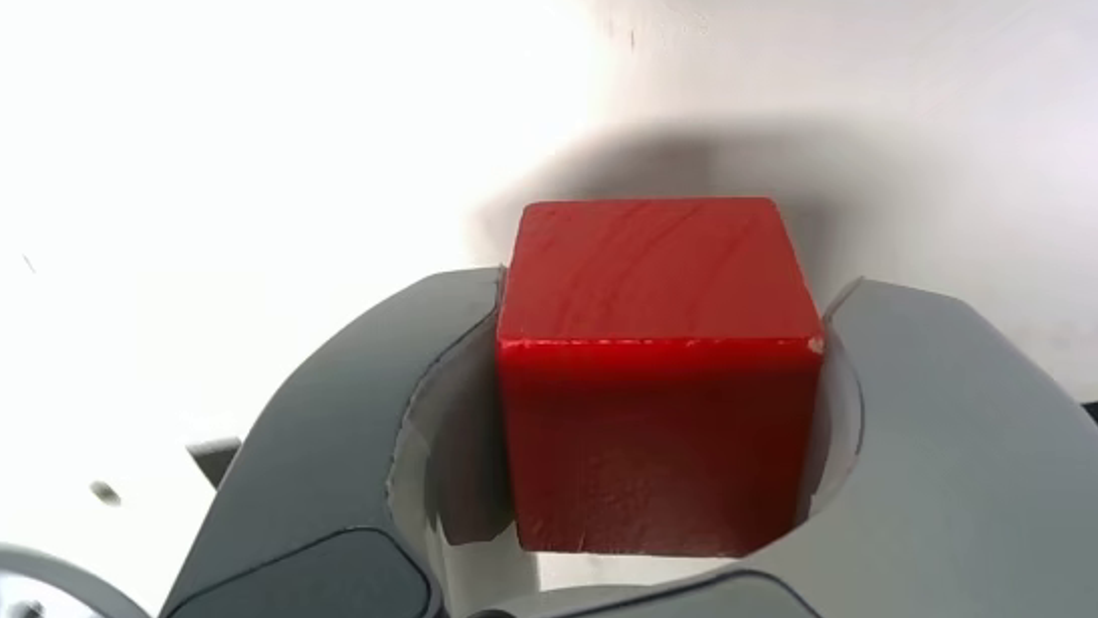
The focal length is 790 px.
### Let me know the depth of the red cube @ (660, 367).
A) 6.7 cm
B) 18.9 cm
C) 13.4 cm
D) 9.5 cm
D

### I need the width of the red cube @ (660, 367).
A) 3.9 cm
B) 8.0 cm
A

